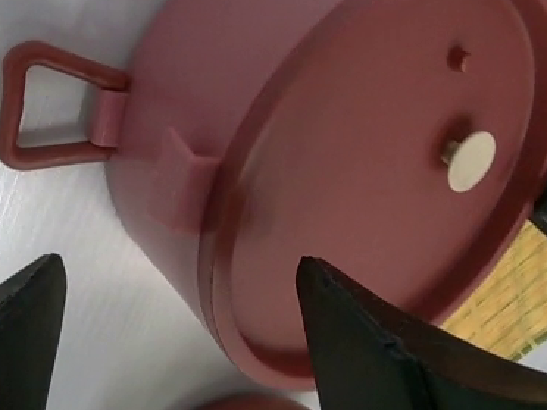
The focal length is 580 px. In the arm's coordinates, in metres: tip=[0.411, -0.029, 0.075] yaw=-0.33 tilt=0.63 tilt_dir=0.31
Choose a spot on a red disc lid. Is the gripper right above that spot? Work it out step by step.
Red disc lid: at (393, 153)
Where the gripper would land: (177, 261)
Gap right in the picture ≈ 0.071 m
Gap up in the picture ≈ 0.018 m
Picture right, in the arm's axes = (cos(yaw), sin(yaw)) = (cos(-0.33), sin(-0.33)) = (0.946, -0.324)
Picture up, in the arm's axes = (-sin(yaw), cos(yaw)) = (0.324, 0.946)
Move = gap right · picture right + gap up · picture up = 0.071 · (0.946, -0.324) + 0.018 · (0.324, 0.946) = (0.073, -0.006) m
New position = tip + move = (0.411, -0.029) + (0.073, -0.006) = (0.484, -0.035) m
Length of the move = √(0.073² + (-0.006)²) = 0.073 m
Lined up (within 0.02 m)? 0.073 ≥ 0.02, so no
